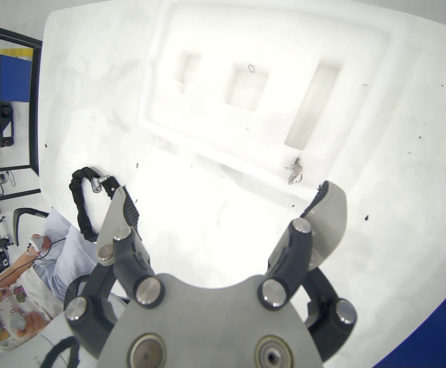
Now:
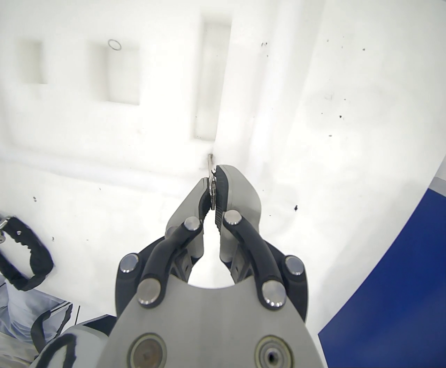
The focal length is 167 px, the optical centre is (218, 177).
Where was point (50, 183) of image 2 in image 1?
[156, 154]
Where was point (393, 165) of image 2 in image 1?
out of view
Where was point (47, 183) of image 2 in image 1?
[154, 154]
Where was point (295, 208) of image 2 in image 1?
[365, 218]
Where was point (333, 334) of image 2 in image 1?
out of view
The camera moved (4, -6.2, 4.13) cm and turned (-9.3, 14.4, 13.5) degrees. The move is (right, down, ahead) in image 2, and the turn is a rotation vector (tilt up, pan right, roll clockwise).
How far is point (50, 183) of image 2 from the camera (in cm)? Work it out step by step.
Same point in image 1: (156, 154)
Lens distortion: too large to triangulate
Depth by eye ~ 23.2 cm
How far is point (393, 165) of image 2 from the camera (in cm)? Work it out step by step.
Same point in image 1: out of view, so can't triangulate
Depth by eye ~ 17.4 cm
